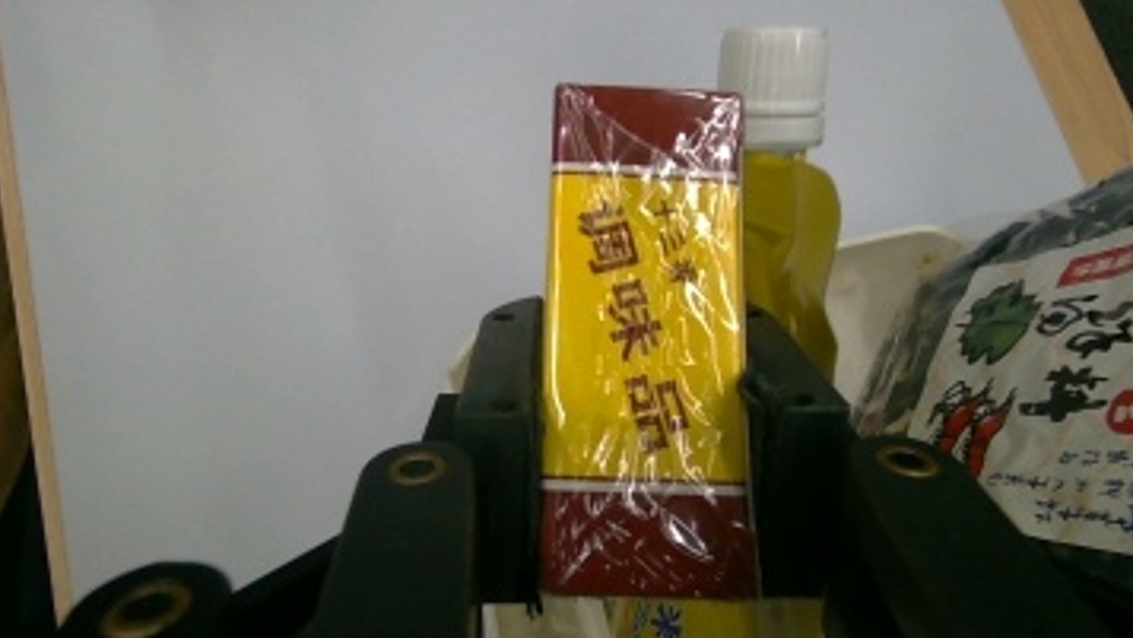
| max dimension of the yellow seasoning pouch located at x=645, y=515 | 6 cm |
| the white cap located at x=772, y=58 range from camera | 12 cm |
| sensor-to-yellow seasoning pouch located at x=645, y=515 distance | 8 cm |
